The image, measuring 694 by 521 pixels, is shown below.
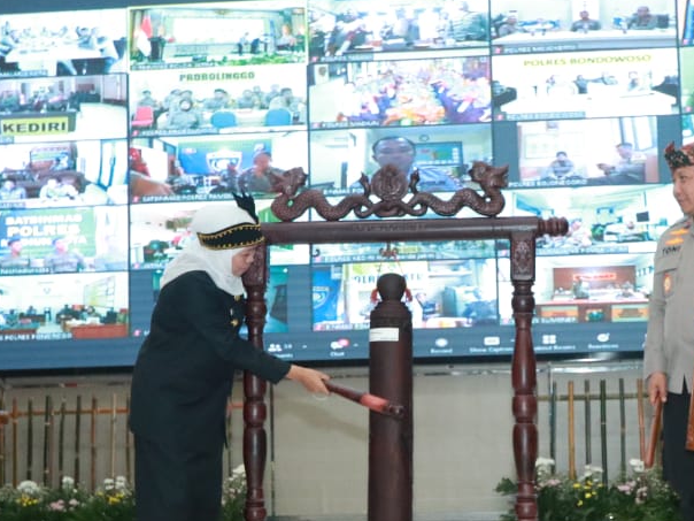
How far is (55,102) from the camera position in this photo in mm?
8508

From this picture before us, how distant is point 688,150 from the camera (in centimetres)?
452

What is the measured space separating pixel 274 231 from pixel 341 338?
136 inches

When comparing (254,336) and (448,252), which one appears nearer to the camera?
(254,336)

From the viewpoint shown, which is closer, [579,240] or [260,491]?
[260,491]

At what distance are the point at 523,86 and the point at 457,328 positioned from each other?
146 centimetres

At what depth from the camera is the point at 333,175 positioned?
27.1 feet

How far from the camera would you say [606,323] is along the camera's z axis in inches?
310

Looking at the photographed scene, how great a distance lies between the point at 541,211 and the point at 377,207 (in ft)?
11.3

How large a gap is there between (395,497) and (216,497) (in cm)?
59

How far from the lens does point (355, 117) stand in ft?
27.0

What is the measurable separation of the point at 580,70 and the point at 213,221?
157 inches

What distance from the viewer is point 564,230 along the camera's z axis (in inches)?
183

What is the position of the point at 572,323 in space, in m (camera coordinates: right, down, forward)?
(1.29, 0.36, 7.90)

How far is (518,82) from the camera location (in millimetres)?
8115

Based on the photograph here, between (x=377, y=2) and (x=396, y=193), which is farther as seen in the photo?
(x=377, y=2)

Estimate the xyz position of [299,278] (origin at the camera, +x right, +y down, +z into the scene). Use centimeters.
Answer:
(-28, 11, 821)

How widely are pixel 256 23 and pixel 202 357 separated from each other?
414 centimetres

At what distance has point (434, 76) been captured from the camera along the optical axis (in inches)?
322

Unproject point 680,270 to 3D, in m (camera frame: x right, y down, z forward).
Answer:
(1.11, 0.03, 4.56)

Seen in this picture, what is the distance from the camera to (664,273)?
4.66m
